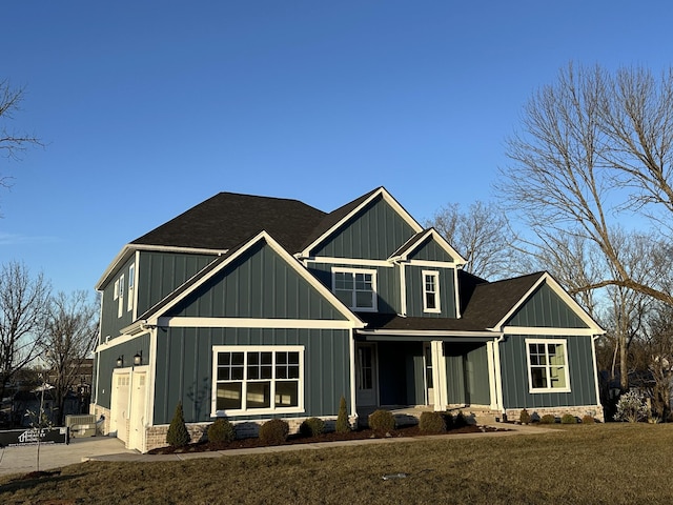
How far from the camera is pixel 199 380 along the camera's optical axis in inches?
609

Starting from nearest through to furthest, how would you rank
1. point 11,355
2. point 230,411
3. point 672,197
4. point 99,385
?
1. point 230,411
2. point 672,197
3. point 99,385
4. point 11,355

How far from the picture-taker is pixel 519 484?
32.7 feet

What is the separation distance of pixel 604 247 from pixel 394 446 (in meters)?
13.9

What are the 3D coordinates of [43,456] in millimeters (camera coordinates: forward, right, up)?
(15422, -7700, -5350)

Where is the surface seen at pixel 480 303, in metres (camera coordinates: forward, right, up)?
(22.70, 5.56, -1.97)

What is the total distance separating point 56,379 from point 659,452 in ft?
139

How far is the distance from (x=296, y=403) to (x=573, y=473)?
26.0 feet

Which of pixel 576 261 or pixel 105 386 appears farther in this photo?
pixel 576 261

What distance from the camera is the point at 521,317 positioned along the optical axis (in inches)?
823

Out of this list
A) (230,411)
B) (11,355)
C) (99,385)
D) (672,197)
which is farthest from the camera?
(11,355)

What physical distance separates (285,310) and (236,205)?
840 cm

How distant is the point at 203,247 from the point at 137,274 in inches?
88.7

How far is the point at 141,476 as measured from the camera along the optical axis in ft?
37.8

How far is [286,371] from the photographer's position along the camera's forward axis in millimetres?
16562

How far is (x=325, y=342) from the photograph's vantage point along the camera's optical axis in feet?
56.4

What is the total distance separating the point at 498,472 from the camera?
11.0 meters

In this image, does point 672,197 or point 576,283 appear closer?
point 672,197

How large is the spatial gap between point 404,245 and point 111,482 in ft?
44.5

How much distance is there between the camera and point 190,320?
15.6 metres

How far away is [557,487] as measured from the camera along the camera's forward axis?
31.8ft

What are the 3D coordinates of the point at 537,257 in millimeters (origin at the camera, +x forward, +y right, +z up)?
(29141, 10005, -235)

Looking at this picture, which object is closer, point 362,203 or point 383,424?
point 383,424
